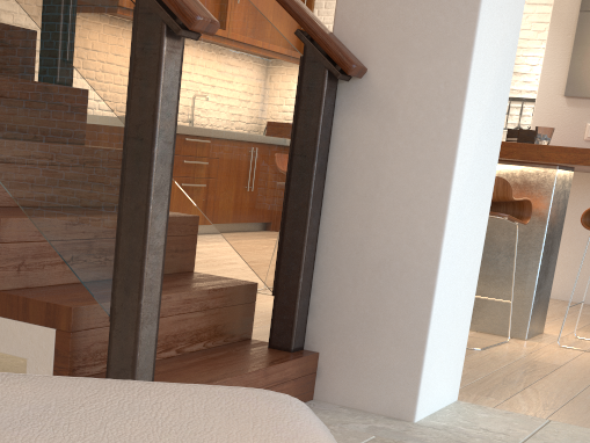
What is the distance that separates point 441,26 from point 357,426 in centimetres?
118

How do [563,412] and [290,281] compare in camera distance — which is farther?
[563,412]

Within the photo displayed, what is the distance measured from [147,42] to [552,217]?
3.19 meters

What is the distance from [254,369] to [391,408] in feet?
1.73

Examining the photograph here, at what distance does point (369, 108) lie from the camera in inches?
127

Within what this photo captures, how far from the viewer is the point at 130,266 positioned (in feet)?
7.92

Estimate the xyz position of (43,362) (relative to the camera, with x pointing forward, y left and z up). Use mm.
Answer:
(2525, 641, -353)

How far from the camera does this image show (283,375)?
3.06 metres

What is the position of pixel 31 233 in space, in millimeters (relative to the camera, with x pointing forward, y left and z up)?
(2693, 703, -28)

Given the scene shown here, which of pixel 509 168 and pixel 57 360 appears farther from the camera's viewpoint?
pixel 509 168

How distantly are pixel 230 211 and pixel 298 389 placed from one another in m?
0.63

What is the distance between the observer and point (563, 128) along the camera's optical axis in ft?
23.4

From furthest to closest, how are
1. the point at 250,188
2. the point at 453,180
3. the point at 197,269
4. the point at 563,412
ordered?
the point at 197,269, the point at 563,412, the point at 250,188, the point at 453,180

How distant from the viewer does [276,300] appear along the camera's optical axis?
10.7ft

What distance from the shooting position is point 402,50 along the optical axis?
317cm

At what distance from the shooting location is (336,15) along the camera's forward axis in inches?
128

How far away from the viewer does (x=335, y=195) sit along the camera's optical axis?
10.7 ft

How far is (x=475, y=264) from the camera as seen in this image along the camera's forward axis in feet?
11.4

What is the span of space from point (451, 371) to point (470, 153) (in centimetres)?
73

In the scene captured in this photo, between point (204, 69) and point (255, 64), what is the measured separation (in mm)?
186

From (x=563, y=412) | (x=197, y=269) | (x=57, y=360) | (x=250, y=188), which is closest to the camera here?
(x=57, y=360)

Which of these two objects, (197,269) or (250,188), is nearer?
(250,188)

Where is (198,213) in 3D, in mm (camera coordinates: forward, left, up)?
(9038, 849, 65)
